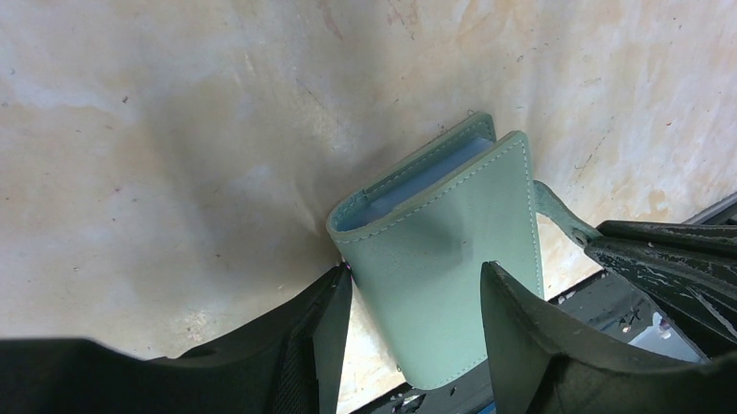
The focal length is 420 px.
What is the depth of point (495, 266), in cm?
13.4
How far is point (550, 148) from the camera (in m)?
0.19
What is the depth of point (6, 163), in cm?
8.5
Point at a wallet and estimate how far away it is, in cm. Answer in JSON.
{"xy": [441, 218], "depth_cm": 13.7}
